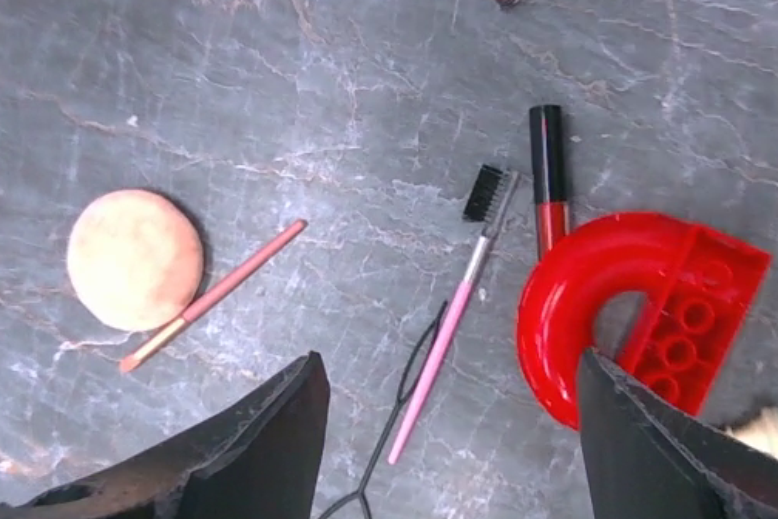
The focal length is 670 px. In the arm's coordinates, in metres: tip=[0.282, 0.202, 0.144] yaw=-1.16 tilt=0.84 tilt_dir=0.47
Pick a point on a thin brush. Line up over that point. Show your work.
Thin brush: pixel (491, 190)
Where the gripper would land: (476, 317)
Error right in the picture ≈ 0.007 m
Error up in the picture ≈ 0.053 m
Picture right, in the arm's axes = (cos(yaw), sin(yaw)) = (cos(-1.16), sin(-1.16)) = (0.399, -0.917)
Picture up, in the arm's axes = (-sin(yaw), cos(yaw)) = (0.917, 0.399)
Move = error right · picture right + error up · picture up = 0.007 · (0.399, -0.917) + 0.053 · (0.917, 0.399) = (0.051, 0.015) m
New position = tip + move = (0.282, 0.202) + (0.051, 0.015) = (0.333, 0.217) m
Distance to move = √(0.051² + 0.015²) = 0.053 m
Lined up before the move (within 0.02 m)? 0.053 ≥ 0.02, so no
